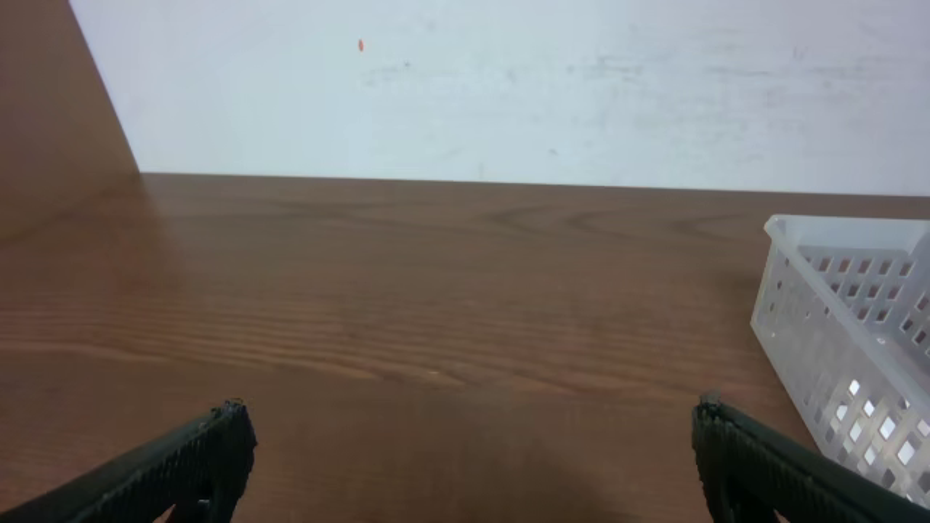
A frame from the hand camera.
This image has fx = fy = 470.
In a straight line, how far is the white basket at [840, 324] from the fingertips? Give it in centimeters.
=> Approximately 25.3 centimetres.
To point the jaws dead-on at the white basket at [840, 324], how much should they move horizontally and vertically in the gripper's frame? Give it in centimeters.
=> Right by 20.0 centimetres, down by 6.8 centimetres.
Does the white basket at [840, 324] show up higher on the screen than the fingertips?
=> Yes.
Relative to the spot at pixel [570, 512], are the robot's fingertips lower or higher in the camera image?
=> Higher.
